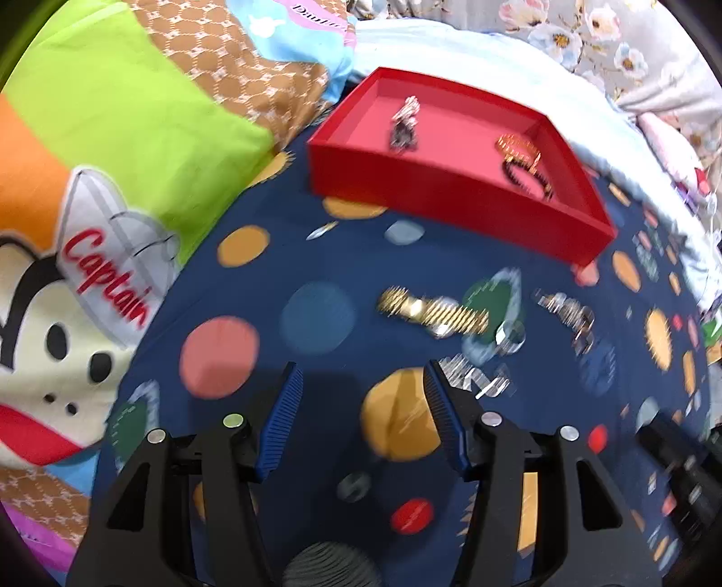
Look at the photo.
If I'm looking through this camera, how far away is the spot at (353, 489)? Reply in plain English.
Looking through the camera, the spot at (353, 489) is about 4 inches away.
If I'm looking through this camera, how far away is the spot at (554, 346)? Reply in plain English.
Looking through the camera, the spot at (554, 346) is about 6 inches away.
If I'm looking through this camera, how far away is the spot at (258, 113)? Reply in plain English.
Looking through the camera, the spot at (258, 113) is about 8 inches away.
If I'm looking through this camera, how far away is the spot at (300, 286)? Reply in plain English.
Looking through the camera, the spot at (300, 286) is about 6 inches away.
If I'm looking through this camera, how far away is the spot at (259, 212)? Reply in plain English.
Looking through the camera, the spot at (259, 212) is about 8 inches away.
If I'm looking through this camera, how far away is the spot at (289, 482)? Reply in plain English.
Looking through the camera, the spot at (289, 482) is about 4 inches away.
